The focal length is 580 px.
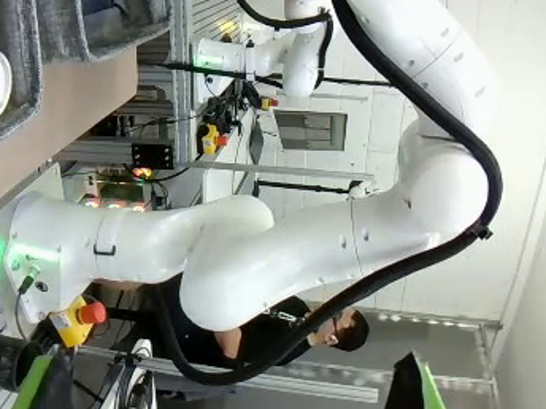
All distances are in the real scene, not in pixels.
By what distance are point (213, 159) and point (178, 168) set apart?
144mm

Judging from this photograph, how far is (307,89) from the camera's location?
5.821ft

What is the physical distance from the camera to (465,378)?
3.70 m

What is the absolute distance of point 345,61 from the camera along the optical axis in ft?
10.95

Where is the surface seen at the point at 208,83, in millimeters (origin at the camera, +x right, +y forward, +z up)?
(-217, 1961, 422)

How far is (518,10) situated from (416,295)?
2.02 m

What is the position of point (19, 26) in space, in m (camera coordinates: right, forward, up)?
(-0.219, 0.457, 0.161)

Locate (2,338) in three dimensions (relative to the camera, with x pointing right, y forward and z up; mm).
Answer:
(-385, 746, -192)

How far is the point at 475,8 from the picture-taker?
312.1cm

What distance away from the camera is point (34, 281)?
82.9 cm

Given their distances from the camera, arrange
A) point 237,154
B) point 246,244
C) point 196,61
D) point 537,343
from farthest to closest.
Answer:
point 537,343 → point 237,154 → point 196,61 → point 246,244

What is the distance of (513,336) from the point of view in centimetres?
363.8

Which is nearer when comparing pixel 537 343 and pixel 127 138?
pixel 127 138

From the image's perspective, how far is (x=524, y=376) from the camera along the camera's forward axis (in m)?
3.34

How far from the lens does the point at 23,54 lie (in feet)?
1.54

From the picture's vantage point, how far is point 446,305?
12.875 feet

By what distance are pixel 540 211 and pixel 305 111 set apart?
1.83 metres

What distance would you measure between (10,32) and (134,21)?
1.202ft

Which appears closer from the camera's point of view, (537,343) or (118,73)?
(118,73)

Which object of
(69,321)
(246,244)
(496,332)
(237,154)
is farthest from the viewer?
(496,332)

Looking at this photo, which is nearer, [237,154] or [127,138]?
[127,138]

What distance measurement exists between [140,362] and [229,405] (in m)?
2.41

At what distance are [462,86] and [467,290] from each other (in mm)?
3584
